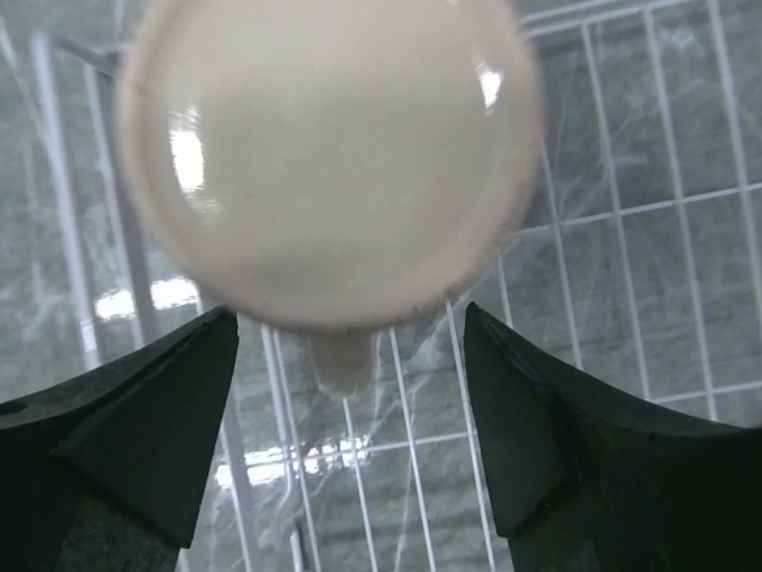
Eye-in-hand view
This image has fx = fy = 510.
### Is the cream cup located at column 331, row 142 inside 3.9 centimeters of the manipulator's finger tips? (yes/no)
no

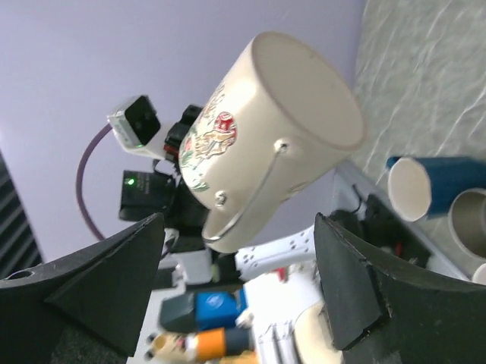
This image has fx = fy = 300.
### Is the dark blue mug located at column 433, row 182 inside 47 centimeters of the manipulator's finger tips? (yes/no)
yes

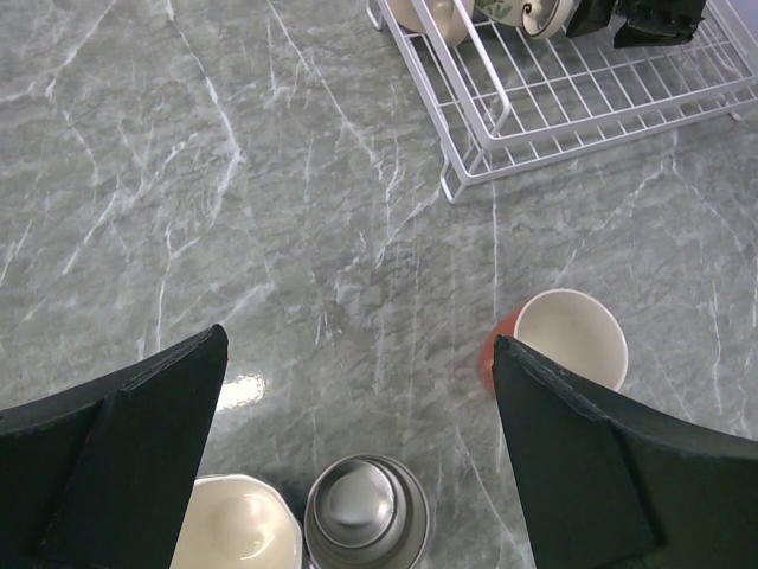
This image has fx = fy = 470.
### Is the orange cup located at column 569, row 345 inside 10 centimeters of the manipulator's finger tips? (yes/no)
no

